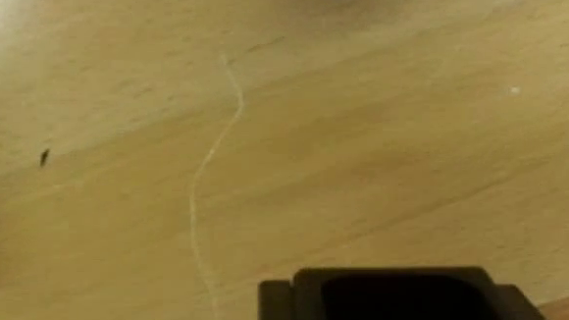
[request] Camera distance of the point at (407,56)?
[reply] 20.9 cm
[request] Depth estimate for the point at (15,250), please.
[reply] 22.6 cm
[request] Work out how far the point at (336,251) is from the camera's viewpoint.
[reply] 22.8 cm
